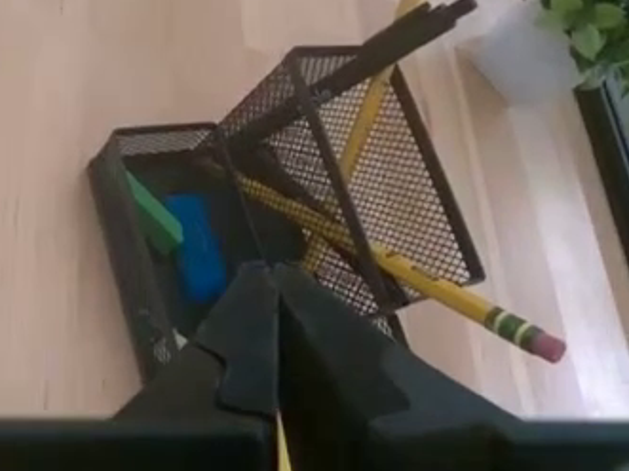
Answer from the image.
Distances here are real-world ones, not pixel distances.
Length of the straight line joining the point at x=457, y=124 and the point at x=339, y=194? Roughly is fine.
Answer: As the crow flies, the point at x=457, y=124 to the point at x=339, y=194 is 25 cm.
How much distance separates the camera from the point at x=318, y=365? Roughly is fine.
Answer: The distance from the camera to the point at x=318, y=365 is 7 cm.
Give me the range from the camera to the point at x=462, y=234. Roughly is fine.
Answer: The distance from the camera to the point at x=462, y=234 comes out to 25 cm.
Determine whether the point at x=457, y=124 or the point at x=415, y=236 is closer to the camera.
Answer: In the comparison between the point at x=457, y=124 and the point at x=415, y=236, the closer to the camera is the point at x=415, y=236.
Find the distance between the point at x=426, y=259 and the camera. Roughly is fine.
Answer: From where the picture was taken, the point at x=426, y=259 is about 26 cm away.
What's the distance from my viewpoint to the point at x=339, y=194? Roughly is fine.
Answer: The depth at the point at x=339, y=194 is 22 cm.
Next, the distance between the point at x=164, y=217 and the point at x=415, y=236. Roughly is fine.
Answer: The 3D distance between the point at x=164, y=217 and the point at x=415, y=236 comes to 10 cm.
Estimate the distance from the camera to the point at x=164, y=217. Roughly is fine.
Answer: In this image, the depth of the point at x=164, y=217 is roughly 26 cm.
